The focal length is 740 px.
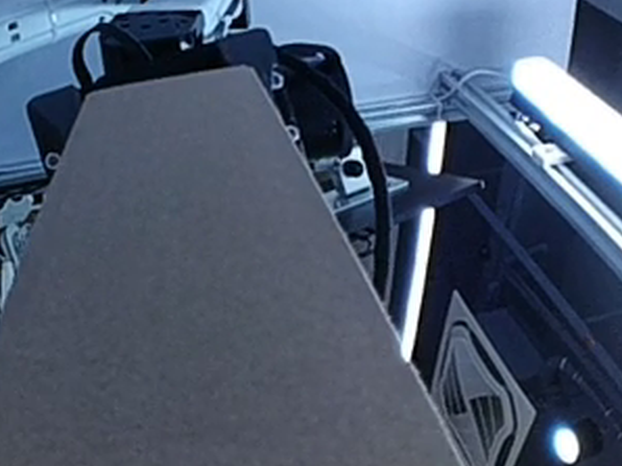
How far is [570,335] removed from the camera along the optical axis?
339.4cm

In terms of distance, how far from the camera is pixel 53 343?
0.08 metres

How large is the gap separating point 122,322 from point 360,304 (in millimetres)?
28

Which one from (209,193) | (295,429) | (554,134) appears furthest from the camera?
(554,134)

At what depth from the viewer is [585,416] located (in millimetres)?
3257

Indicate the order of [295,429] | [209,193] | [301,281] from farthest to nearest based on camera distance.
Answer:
[209,193] > [301,281] > [295,429]

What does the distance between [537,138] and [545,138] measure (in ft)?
0.04

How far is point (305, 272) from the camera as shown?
0.308 ft

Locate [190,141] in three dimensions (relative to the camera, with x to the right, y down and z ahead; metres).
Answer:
(-0.024, -0.018, 0.144)

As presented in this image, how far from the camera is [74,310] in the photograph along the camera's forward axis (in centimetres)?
8.7

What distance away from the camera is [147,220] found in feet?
0.36

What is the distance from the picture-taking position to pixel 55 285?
93mm

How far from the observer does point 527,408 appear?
3.51 metres

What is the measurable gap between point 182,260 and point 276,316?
0.02 meters

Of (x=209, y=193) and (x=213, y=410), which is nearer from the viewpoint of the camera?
(x=213, y=410)

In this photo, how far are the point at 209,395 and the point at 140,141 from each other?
3.36 inches

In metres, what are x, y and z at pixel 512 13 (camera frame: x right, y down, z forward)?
(0.267, -0.280, 0.911)

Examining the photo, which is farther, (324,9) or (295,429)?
(324,9)

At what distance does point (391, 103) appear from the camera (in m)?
0.93

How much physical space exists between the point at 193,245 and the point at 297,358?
0.03 m

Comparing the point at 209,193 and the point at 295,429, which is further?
the point at 209,193

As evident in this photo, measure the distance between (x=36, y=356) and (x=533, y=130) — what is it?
0.82 meters

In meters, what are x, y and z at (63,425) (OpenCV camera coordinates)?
(-0.024, 0.019, 0.068)
